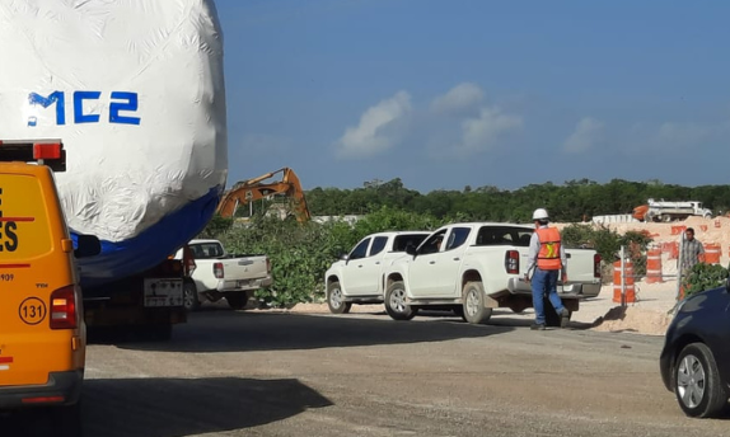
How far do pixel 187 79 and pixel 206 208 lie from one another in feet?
5.65

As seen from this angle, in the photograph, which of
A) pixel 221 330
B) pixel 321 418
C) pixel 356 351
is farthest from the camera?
pixel 221 330

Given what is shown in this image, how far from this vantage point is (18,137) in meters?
16.8

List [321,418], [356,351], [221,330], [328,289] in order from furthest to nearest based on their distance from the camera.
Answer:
[328,289]
[221,330]
[356,351]
[321,418]

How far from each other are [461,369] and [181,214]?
12.9ft

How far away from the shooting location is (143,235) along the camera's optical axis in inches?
691

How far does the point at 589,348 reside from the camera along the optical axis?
1967cm

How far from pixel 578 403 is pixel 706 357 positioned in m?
1.66

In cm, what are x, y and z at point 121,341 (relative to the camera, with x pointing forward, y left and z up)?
(2121, 355, -179)

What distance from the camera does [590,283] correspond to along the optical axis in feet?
82.8

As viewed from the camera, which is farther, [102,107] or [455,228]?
[455,228]

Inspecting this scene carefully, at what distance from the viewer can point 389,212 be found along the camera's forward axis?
46812 mm

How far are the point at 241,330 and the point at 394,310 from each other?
13.9 feet

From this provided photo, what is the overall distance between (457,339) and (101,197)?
6.61 m

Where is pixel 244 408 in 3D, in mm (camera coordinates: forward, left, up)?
(12956, 1064, -1680)

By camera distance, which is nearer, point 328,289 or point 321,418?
point 321,418

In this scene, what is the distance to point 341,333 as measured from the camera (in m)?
23.6

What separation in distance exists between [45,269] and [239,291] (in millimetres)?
23647

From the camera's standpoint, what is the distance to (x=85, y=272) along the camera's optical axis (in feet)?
59.1

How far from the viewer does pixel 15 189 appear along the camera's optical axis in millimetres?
10196

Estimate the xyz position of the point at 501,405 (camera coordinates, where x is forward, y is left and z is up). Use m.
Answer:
(13.12, -1.21, -1.66)

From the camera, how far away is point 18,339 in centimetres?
999
